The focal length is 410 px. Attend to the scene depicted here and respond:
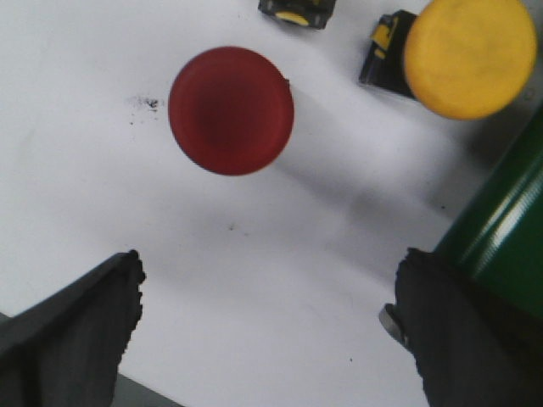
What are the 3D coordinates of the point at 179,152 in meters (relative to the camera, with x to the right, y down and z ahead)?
(-0.045, -0.016, 0.204)

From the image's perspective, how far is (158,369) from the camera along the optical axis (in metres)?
0.230

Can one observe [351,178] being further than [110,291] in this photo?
Yes

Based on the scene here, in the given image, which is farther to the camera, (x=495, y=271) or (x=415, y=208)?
(x=415, y=208)

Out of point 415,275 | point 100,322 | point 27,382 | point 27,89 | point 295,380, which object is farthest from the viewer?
point 295,380

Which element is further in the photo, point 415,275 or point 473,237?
point 473,237

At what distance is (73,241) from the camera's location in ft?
0.699

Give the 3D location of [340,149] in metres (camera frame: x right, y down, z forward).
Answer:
(0.033, -0.017, 0.203)

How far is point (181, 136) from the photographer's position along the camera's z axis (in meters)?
0.127

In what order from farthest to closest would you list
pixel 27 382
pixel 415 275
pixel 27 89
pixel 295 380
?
pixel 295 380 → pixel 27 89 → pixel 415 275 → pixel 27 382

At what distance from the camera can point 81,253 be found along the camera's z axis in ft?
0.704

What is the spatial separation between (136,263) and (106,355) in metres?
0.025

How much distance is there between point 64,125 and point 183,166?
0.195 feet

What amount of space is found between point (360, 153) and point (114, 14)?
0.130 metres

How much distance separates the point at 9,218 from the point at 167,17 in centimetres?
12.7

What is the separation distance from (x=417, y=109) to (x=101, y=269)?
0.520 ft

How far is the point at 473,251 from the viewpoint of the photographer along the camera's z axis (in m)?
0.142

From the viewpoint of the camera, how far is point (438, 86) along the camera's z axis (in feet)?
0.407

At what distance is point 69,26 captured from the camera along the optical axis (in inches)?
7.52

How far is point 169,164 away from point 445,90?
0.431 ft

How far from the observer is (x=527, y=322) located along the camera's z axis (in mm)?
78

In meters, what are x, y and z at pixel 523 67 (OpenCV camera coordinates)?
(0.074, -0.034, 0.123)

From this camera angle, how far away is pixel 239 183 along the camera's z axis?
0.679 feet
